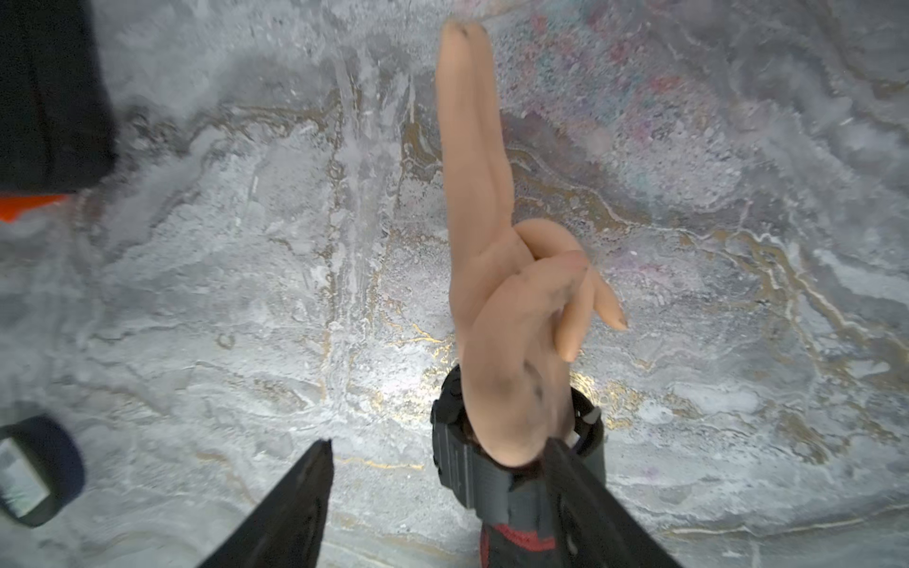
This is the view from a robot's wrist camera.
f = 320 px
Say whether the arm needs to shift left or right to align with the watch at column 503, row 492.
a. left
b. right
b
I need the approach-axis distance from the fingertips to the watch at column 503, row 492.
0.3 inches
